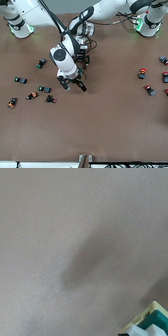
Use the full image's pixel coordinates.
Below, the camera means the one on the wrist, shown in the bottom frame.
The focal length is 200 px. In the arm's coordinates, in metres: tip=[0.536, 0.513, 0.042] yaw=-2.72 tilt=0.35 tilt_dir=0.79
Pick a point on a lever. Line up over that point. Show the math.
Lever: pixel (145, 335)
Going straight down, the gripper lands at: (75, 310)
Error right in the image ≈ 0.065 m
Error up in the image ≈ 0.011 m (as if seen from straight overhead; perspective puts the point's pixel below the landing spot)
Image right, in the arm's axes = (cos(yaw), sin(yaw)) = (cos(-2.72), sin(-2.72)) = (-0.912, -0.409)
Image up, in the arm's axes = (-sin(yaw), cos(yaw)) = (0.409, -0.912)
Move = error right × image right + error up × image up = 0.065 × (-0.912, -0.409) + 0.011 × (0.409, -0.912) = (-0.055, -0.037) m
New position = tip + move = (0.536, 0.513) + (-0.055, -0.037) = (0.481, 0.476) m
Length of the move = √((-0.055)² + (-0.037)²) = 0.066 m
Lined up already (within 0.02 m)? 0.066 ≥ 0.02, so no
